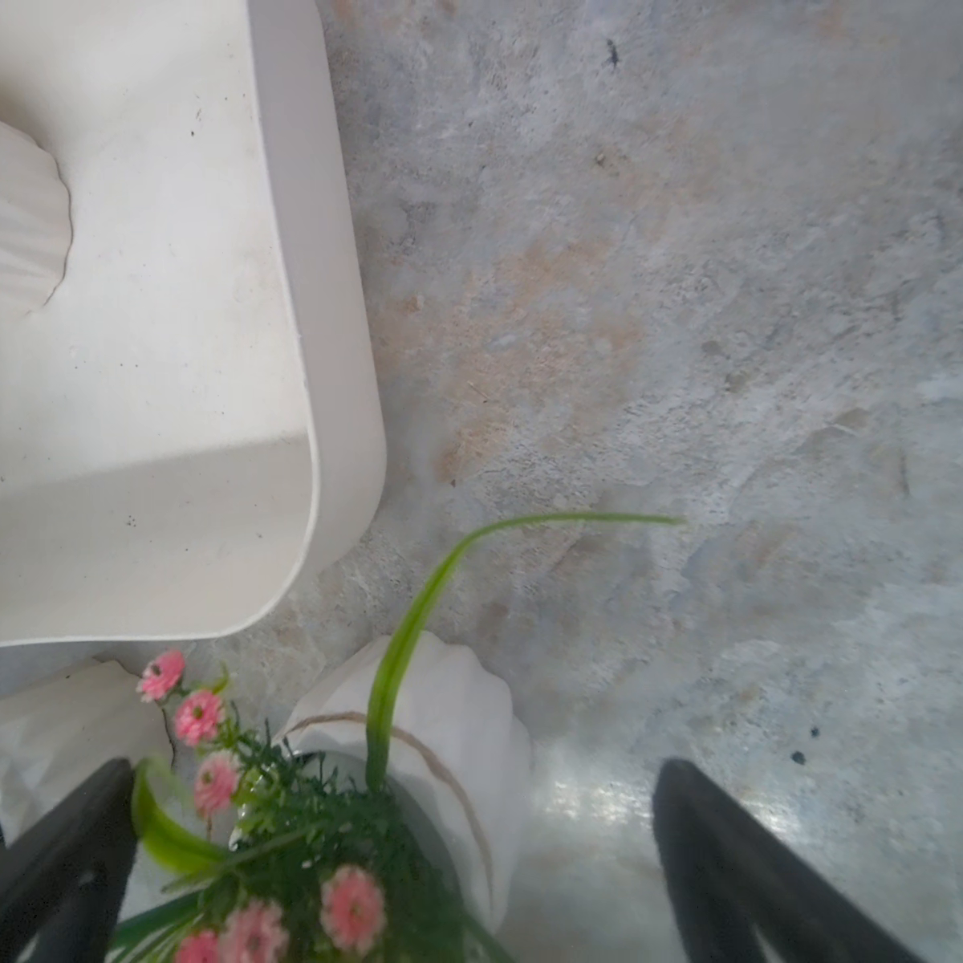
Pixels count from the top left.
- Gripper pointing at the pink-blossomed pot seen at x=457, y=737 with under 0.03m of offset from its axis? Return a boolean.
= false
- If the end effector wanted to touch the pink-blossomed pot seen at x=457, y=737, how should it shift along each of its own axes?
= right by 0.015m; down by 0.052m; forward by 0.053m
